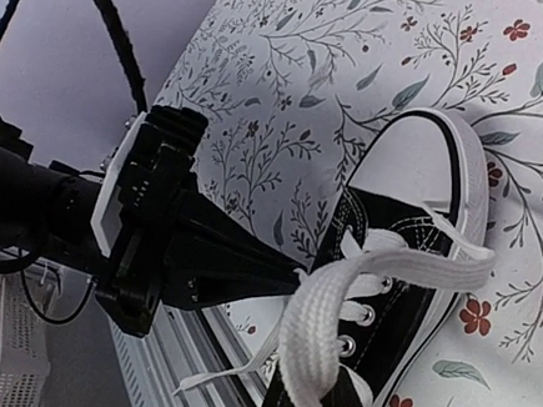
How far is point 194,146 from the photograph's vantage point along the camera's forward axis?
16.9 centimetres

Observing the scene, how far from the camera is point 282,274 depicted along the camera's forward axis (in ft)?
0.770

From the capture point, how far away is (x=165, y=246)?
218 millimetres

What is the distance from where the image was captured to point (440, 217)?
0.175 meters

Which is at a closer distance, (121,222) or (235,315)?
(121,222)

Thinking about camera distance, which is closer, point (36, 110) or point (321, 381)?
point (321, 381)

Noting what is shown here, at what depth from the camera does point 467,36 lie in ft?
0.786

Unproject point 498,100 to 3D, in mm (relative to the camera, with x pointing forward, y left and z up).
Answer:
(210, -127, 56)

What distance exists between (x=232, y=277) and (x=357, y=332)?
0.244 feet

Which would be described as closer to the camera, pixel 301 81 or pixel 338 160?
pixel 338 160

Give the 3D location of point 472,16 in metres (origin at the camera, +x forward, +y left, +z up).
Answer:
(0.240, -0.132, 0.122)

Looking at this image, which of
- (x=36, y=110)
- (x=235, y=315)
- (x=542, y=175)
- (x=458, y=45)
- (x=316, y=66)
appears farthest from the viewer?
(x=36, y=110)

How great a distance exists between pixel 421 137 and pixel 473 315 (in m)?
0.091

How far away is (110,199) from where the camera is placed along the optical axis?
7.19 inches

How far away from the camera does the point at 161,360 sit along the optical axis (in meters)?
0.387

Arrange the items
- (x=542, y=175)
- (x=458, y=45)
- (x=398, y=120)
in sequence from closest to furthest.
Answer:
1. (x=542, y=175)
2. (x=398, y=120)
3. (x=458, y=45)

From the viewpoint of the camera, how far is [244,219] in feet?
1.182

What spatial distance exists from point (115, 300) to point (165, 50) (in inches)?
24.87

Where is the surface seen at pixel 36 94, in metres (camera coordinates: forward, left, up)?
(0.659, 0.419, 0.181)

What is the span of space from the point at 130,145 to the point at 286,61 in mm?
278

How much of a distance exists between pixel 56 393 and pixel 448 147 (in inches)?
28.26

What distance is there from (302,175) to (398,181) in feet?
0.432

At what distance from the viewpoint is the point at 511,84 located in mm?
206
